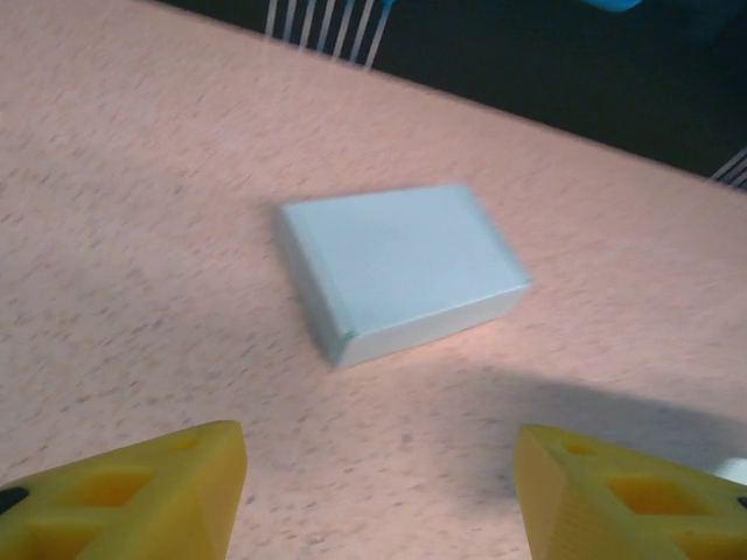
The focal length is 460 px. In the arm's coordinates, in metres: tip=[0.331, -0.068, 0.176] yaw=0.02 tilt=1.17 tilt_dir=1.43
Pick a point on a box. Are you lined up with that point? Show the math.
Box: pixel (395, 271)
Going straight down, the gripper lands at: (265, 551)
Offset right in the picture ≈ 0.052 m
Offset up in the picture ≈ 0.153 m
Picture right, in the arm's axes = (cos(yaw), sin(yaw)) = (cos(0.02), sin(0.02)) = (1.000, 0.020)
Picture up, in the arm's axes = (-sin(yaw), cos(yaw)) = (-0.020, 1.000)
Move = offset right × picture right + offset up × picture up = 0.052 × (1.000, 0.020) + 0.153 × (-0.020, 1.000) = (0.049, 0.154) m
Target = tip + move = (0.331, -0.068) + (0.049, 0.154) = (0.380, 0.086) m
Length of the move = √(0.049² + 0.154²) = 0.162 m
Lined up (within 0.02 m)? 0.162 ≥ 0.02, so no
